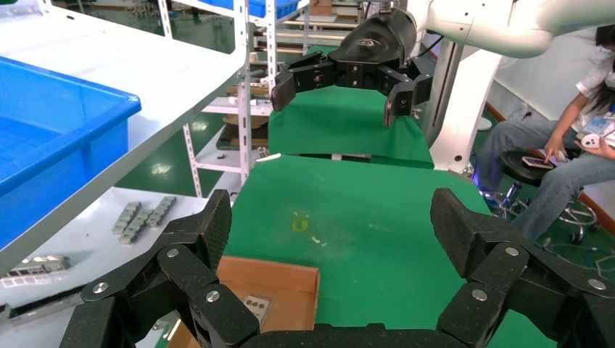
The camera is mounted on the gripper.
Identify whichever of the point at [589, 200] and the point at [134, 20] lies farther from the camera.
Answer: the point at [134, 20]
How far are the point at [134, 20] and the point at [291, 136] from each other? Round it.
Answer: approximately 386 centimeters
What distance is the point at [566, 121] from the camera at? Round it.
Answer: approximately 179 centimeters
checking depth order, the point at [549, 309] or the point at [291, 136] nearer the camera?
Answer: the point at [549, 309]
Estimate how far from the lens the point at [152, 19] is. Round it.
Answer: approximately 417 centimeters
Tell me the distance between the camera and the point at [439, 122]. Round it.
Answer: approximately 183 centimeters
